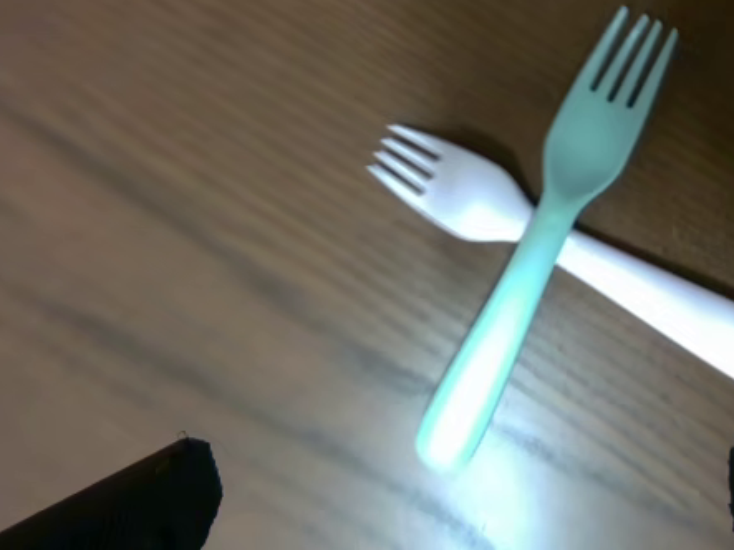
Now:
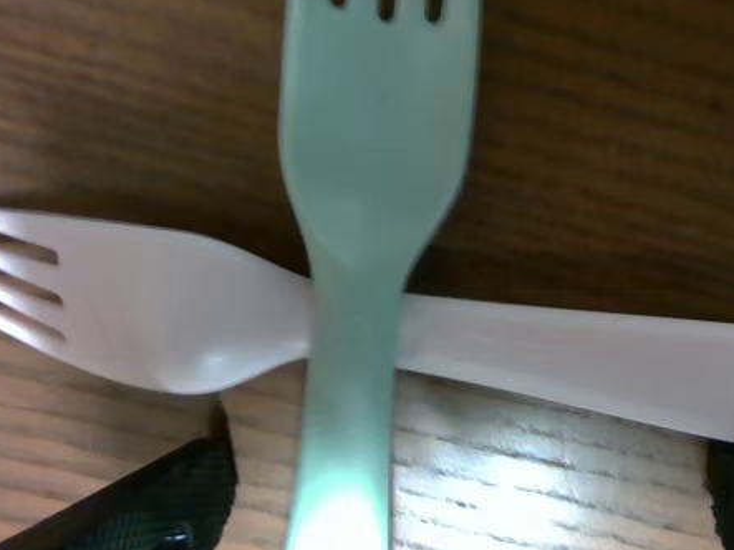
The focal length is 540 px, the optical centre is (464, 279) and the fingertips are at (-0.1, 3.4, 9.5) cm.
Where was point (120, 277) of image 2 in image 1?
[462, 174]
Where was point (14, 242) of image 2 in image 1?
[418, 148]
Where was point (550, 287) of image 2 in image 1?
[643, 244]
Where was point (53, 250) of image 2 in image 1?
[438, 154]
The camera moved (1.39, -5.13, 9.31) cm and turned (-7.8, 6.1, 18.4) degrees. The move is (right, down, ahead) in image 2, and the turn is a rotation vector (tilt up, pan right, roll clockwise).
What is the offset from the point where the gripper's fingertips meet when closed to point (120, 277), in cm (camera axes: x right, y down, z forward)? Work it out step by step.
In image 1: (462, 174)
Lens distortion: small
Corrected for the turn = (462, 174) rotated by (7.8, -6.1, -18.4) degrees = (357, 111)
Shift in x = 357 - 120 = 237 px
Pixels from centre = 357 - 464 = -107 px
Depth = (focal length · move right - pixels from centre · move ahead) / shift = (540 · 1.39 - (-107) · 9.31) / 237 = (750.6 - (-996.17)) / 237 = 1746.77 / 237 = 7.4 cm
Right of the camera = (x - centre x) · depth / focal length = (120 - 464) · 7.4 / 540 = -4.7 cm
Down from the camera = (y - centre y) · depth / focal length = (277 - 279) · 7.4 / 540 = 0.0 cm
From the fingertips = (right, down, depth) - fingertips = (-4.7, 0.0, 7.4) - (-0.1, 3.4, 9.5) = (-4.6, -3.4, -2.1) cm
Would closing now pinch that exact spot? no
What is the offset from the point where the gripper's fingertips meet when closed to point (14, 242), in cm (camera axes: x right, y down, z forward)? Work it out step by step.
In image 1: (418, 148)
Lens distortion: small
Corrected for the turn = (418, 148) rotated by (7.8, -6.1, -18.4) degrees = (303, 97)
Shift in x = 303 - 14 = 289 px
Pixels from centre = 303 - 464 = -161 px
Depth = (focal length · move right - pixels from centre · move ahead) / shift = (540 · 1.39 - (-161) · 9.31) / 289 = (750.6 - (-1498.91)) / 289 = 2249.51 / 289 = 7.8 cm
Right of the camera = (x - centre x) · depth / focal length = (14 - 464) · 7.8 / 540 = -6.5 cm
Down from the camera = (y - centre y) · depth / focal length = (242 - 279) · 7.8 / 540 = -0.5 cm
From the fingertips = (right, down, depth) - fingertips = (-6.5, -0.5, 7.8) - (-0.1, 3.4, 9.5) = (-6.4, -3.9, -1.7) cm
Would closing now pinch that exact spot? no
